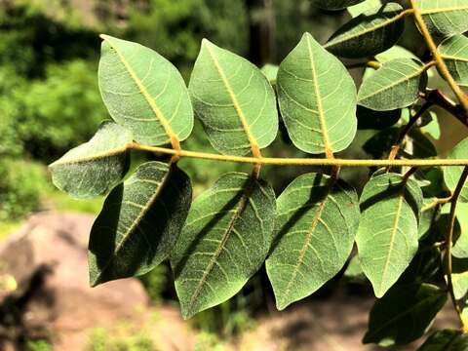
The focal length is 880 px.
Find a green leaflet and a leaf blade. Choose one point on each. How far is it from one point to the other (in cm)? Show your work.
Green leaflet: at (223, 241), depth: about 29.3 cm
Leaf blade: at (138, 222), depth: about 28.5 cm
Offset in the image plane: about 2.8 cm
Depth offset = 29.3 - 28.5 = 0.8 cm
Distance = sqrt(offset in the image plane^2 + depth offset^2) = sqrt(2.8^2 + 0.8^2) = 2.9 cm
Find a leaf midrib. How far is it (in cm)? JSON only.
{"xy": [234, 100], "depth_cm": 29.7}
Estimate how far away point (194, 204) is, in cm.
29.5
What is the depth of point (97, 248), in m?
0.282
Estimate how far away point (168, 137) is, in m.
0.291
